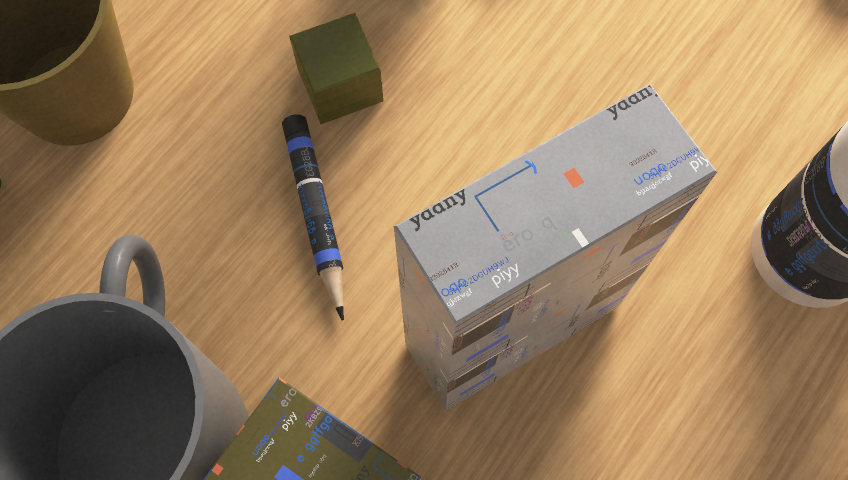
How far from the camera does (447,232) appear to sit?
0.29m

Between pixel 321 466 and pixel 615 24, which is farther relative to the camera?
pixel 615 24

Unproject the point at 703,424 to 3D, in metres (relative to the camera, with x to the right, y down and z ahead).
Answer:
(0.130, 0.086, 0.433)

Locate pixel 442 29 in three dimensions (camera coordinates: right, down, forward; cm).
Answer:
(1.0, -11.4, 50.3)

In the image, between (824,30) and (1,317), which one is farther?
(824,30)

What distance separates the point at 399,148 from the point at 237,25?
0.12m

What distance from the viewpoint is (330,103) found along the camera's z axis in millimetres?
468

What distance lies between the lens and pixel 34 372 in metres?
0.39

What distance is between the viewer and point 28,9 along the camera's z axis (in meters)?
0.47

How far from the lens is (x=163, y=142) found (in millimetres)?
482

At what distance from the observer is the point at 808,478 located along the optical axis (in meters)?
0.42

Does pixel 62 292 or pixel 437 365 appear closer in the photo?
pixel 437 365

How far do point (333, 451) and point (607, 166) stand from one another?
0.15m

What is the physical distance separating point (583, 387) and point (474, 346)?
130mm

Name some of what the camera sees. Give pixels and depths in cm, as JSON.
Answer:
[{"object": "mug", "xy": [111, 386], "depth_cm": 43.6}, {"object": "box", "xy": [543, 243], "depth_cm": 28.6}]

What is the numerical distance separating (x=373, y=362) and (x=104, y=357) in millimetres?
123

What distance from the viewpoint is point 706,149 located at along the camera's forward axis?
47.9 centimetres

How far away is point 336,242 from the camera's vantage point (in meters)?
0.46
